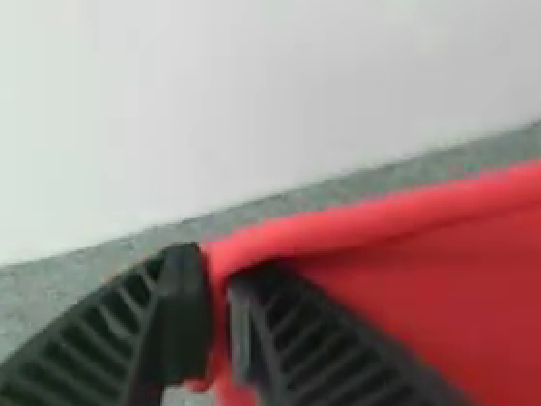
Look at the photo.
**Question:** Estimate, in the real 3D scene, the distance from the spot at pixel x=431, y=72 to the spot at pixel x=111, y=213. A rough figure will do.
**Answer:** ~25 cm

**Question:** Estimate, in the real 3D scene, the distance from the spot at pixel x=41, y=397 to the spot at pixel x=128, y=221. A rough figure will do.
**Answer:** ~53 cm

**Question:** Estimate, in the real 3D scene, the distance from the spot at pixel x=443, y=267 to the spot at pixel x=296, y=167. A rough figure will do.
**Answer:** ~49 cm

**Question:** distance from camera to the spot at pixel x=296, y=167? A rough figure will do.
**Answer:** Looks like 63 cm.

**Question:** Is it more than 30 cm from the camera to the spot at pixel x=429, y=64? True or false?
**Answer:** true

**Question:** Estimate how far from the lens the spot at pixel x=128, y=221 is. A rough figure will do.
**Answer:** Maybe 62 cm.

